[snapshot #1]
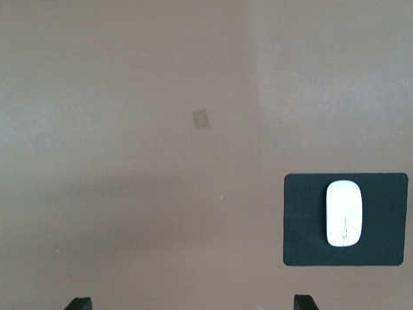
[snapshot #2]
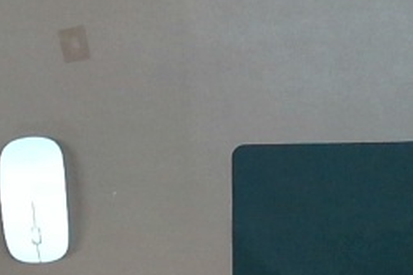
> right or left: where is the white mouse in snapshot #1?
right
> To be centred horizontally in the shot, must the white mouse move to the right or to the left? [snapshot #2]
right
